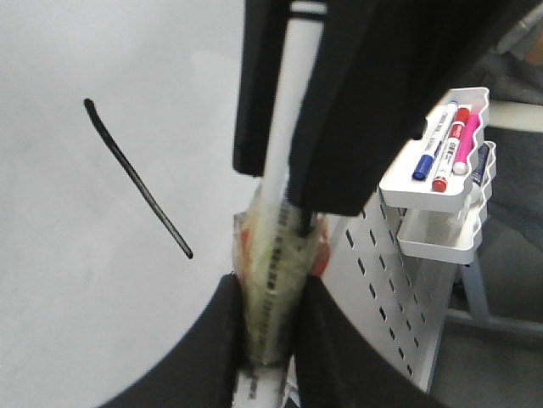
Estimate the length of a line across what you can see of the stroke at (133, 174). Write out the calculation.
True size ≈ 9.9 cm
Opposite edges: (84, 100), (189, 259)
Size in the image = √((189 - 84)² + (259 - 100)²) = 191 px
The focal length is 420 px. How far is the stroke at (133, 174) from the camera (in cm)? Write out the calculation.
Distance from the camera = focal length × true size / size in the image = 420 × 9.9 / 191 = 21.8 cm
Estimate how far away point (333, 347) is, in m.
0.079
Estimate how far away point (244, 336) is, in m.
0.101
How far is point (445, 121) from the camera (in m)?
0.521
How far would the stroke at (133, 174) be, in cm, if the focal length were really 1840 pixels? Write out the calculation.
Distance from the camera = focal length × true size / size in the image = 1840 × 9.9 / 191 = 95.4 cm
